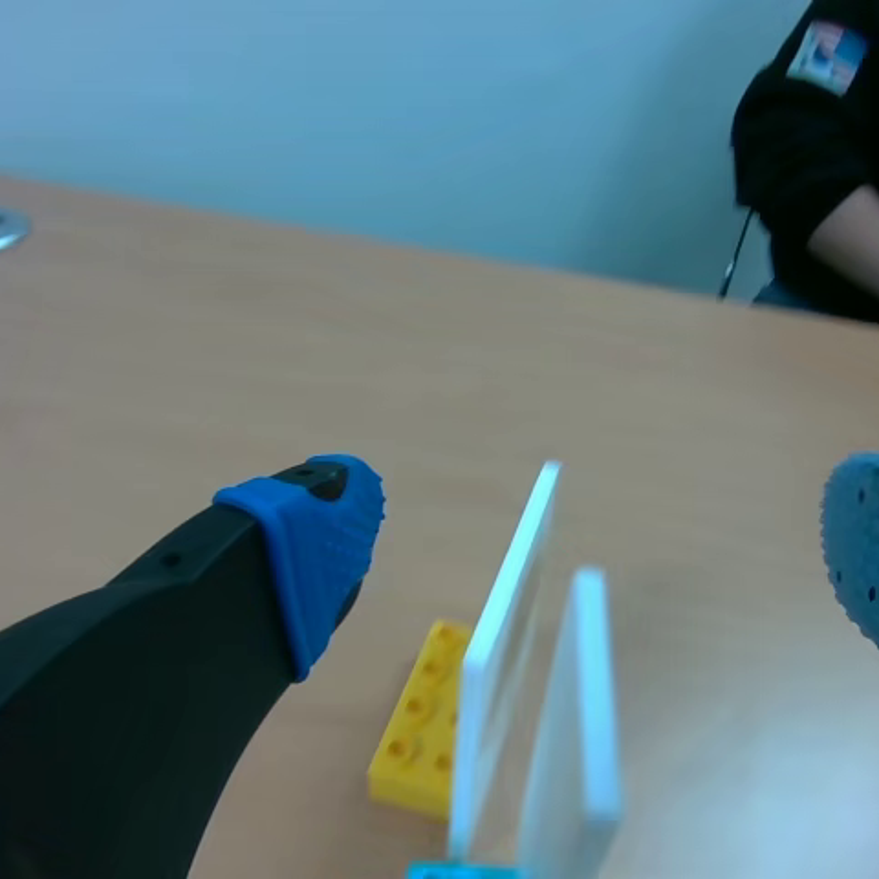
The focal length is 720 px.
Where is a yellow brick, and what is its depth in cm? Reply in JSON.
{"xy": [412, 764], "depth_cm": 23.1}
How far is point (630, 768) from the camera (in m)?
0.259
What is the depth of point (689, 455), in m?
0.404
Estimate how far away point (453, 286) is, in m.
0.509
